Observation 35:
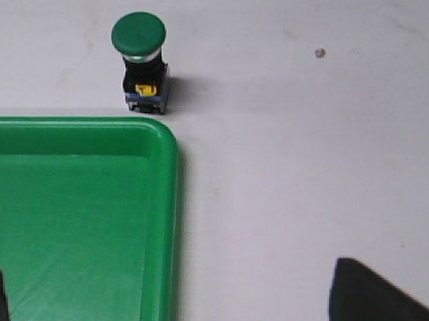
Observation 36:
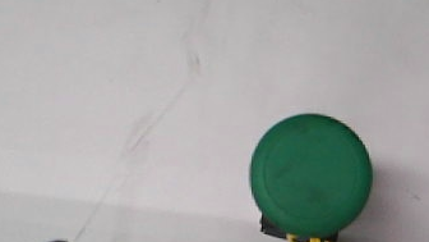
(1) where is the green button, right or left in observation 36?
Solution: right
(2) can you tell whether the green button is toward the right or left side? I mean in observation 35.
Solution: left
